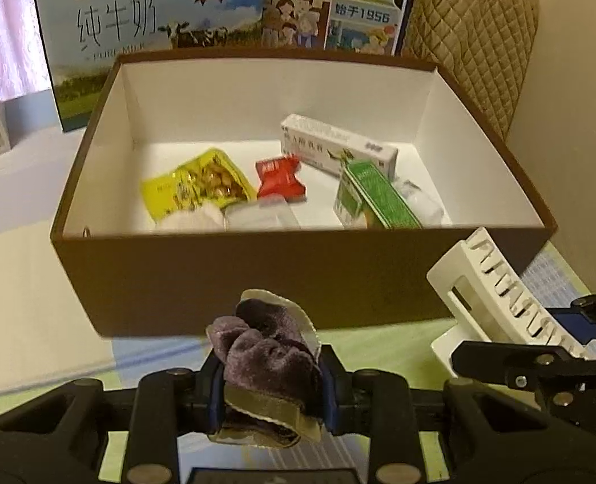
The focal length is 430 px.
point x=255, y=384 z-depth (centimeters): 11.1
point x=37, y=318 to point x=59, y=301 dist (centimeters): 2.5
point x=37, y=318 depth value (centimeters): 30.4
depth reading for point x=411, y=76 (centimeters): 43.5
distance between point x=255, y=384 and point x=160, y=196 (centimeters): 32.0
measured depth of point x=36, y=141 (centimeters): 44.6
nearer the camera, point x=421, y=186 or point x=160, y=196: point x=160, y=196
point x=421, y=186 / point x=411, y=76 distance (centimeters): 12.4
